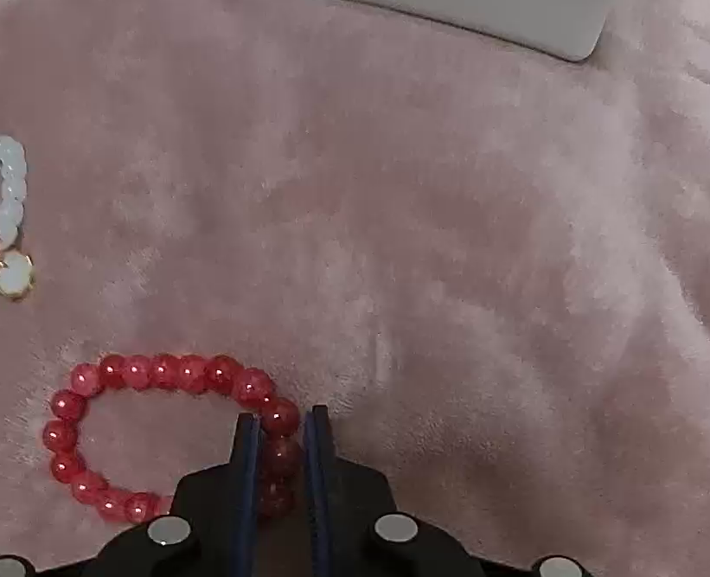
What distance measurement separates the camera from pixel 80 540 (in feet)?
0.39

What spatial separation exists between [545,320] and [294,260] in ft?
0.24

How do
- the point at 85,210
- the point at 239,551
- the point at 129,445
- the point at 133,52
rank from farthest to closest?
the point at 133,52, the point at 85,210, the point at 129,445, the point at 239,551

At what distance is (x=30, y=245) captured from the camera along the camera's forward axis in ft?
0.52

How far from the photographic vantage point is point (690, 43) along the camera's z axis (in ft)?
0.63

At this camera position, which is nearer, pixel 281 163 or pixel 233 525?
pixel 233 525

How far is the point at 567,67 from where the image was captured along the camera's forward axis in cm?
18.1

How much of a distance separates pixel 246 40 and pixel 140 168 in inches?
2.57

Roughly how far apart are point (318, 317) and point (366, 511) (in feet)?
0.22

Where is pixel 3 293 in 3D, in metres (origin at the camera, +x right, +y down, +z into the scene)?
(-0.117, 0.002, 0.151)

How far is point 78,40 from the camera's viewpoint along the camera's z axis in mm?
193

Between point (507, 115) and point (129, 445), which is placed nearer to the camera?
point (129, 445)

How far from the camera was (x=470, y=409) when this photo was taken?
13.2 cm

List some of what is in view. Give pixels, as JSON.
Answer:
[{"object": "red bead bracelet", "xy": [147, 374]}]

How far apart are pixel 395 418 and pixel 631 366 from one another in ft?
0.23

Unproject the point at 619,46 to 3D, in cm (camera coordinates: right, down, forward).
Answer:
(11.6, -10.1, 19.0)

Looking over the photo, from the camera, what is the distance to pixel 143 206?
15.9cm

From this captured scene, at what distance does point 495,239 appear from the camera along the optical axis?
0.15 metres
